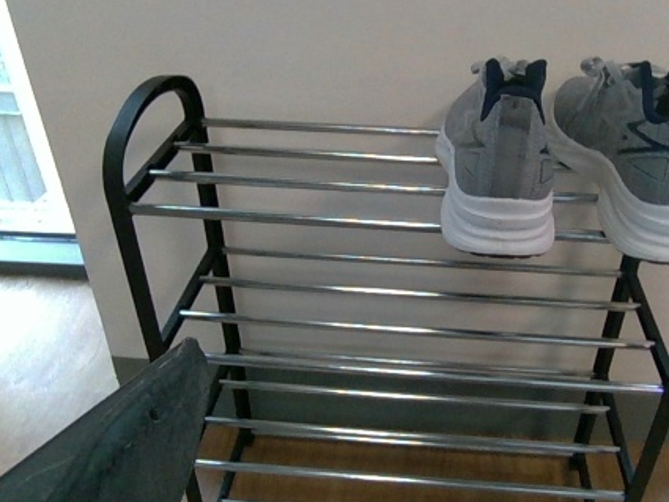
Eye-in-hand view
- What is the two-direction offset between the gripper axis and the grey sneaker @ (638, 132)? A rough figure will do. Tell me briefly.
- You'd move 0.15 m to the right and 0.08 m down.
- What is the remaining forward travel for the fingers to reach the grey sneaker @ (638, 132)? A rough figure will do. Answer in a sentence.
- The approach depth from the fingertips to the grey sneaker @ (638, 132) is about 0.31 m.
